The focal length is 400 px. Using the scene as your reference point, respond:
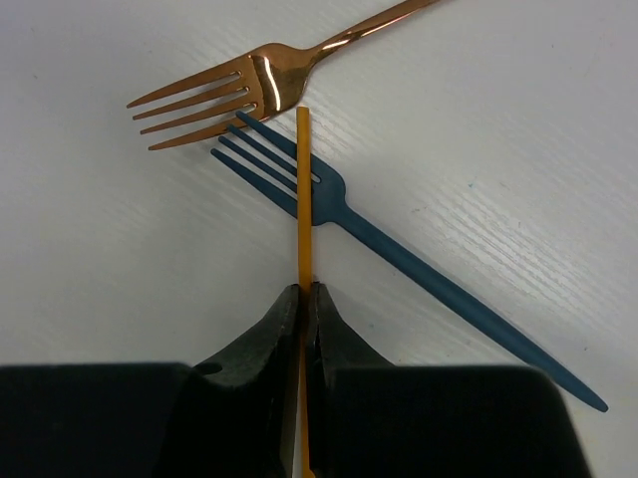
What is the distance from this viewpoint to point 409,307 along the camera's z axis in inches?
6.11

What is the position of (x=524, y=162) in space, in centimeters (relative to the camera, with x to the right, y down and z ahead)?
(7.6, -3.0, 14.6)

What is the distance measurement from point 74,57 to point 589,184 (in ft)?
0.651

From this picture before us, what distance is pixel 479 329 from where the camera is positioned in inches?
6.06

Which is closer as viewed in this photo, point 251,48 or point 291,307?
point 291,307

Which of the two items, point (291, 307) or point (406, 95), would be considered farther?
point (406, 95)

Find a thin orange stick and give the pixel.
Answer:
(301, 199)

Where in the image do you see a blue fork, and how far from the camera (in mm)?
(399,249), 149 mm

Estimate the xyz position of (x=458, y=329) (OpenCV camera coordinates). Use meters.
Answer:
(0.054, 0.035, 0.156)

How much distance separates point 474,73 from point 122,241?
0.148m

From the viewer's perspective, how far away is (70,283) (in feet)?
0.518

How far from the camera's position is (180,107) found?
14.5 cm

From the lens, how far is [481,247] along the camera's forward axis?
151 mm

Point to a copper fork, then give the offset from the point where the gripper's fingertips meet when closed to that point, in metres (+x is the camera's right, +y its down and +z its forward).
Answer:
[284, 74], offset (-0.008, -0.079, -0.008)

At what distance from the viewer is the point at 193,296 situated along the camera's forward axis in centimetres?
15.7

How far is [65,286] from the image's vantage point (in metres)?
0.158

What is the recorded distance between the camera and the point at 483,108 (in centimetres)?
14.4

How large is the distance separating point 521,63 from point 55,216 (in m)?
0.186

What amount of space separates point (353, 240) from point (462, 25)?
0.285 ft

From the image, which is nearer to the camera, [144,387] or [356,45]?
[144,387]
